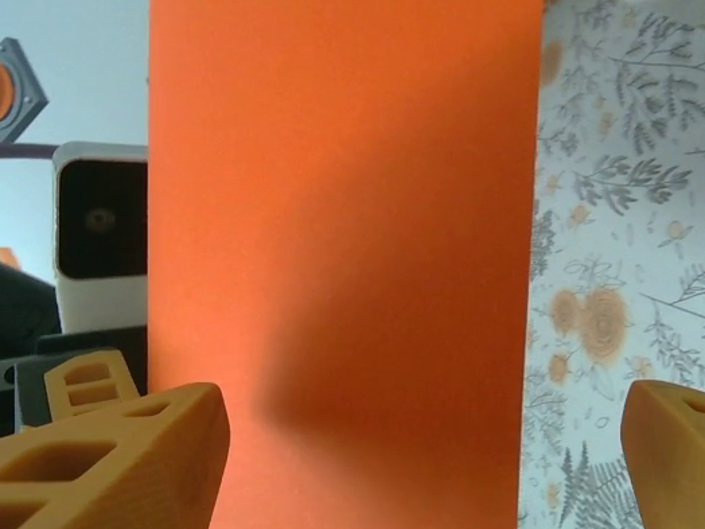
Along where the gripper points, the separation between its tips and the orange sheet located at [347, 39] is 26 mm.
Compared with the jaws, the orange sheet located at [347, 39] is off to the left.
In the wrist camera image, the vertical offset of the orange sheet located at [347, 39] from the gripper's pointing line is 59 mm up.
